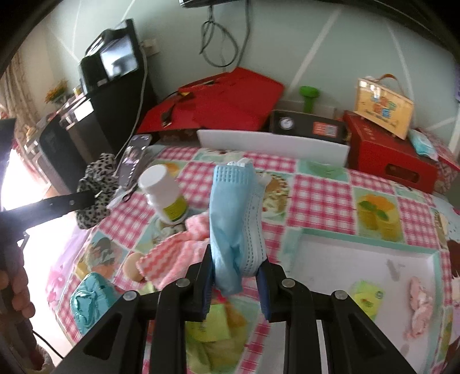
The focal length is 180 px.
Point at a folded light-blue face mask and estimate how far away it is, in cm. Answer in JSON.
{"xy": [236, 213], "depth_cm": 10.4}
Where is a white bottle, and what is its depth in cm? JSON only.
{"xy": [163, 192], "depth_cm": 25.1}
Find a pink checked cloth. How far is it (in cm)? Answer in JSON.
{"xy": [172, 255], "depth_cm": 24.7}
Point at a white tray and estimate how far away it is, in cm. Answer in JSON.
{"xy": [359, 259], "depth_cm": 20.7}
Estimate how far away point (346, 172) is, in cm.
32.6
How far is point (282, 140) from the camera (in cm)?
39.8
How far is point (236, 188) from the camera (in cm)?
10.7
